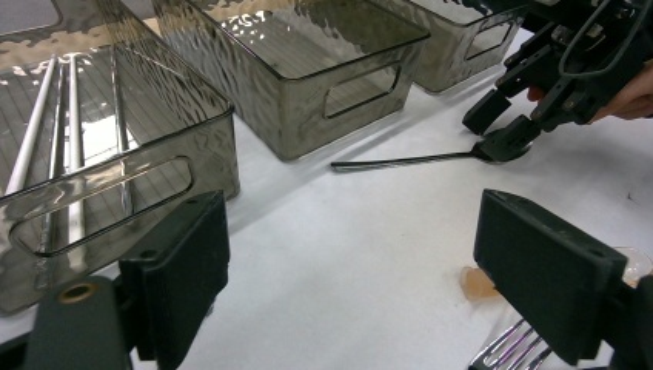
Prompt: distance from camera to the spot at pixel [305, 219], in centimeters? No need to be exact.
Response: Roughly 24 centimeters from the viewpoint.

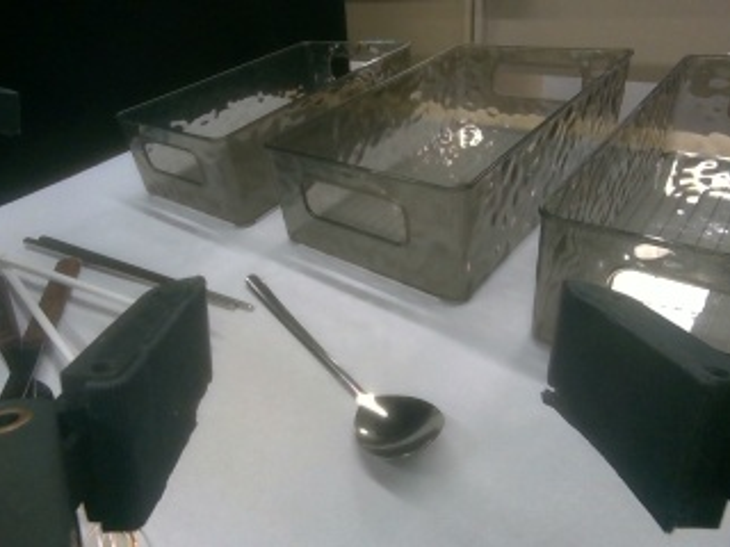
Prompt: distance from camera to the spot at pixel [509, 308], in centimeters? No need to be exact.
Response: Roughly 29 centimeters from the viewpoint.

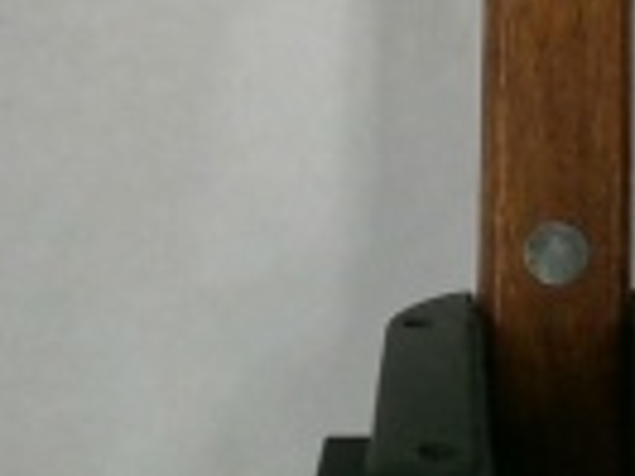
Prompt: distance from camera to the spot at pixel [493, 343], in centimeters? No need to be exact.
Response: Roughly 9 centimeters from the viewpoint.

